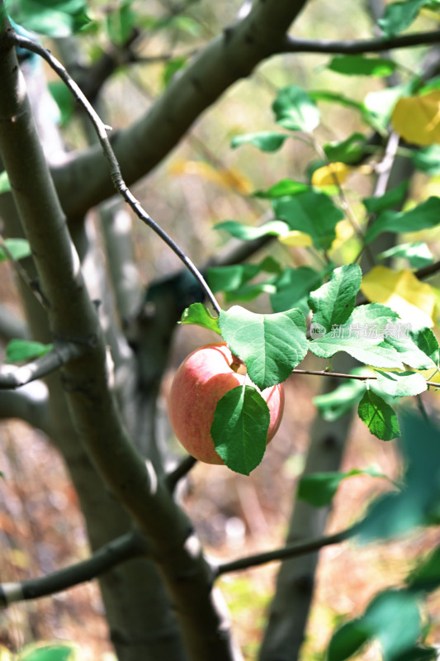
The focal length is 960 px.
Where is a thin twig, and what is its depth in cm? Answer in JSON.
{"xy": [111, 156], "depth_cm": 60.0}
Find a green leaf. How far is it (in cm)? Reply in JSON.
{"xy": [361, 338], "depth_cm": 62.0}
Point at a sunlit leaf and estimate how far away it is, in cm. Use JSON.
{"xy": [241, 428], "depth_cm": 61.9}
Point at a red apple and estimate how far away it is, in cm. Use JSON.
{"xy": [205, 397], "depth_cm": 68.6}
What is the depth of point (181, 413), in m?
0.703
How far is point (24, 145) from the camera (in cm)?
69.4
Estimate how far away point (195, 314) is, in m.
0.644
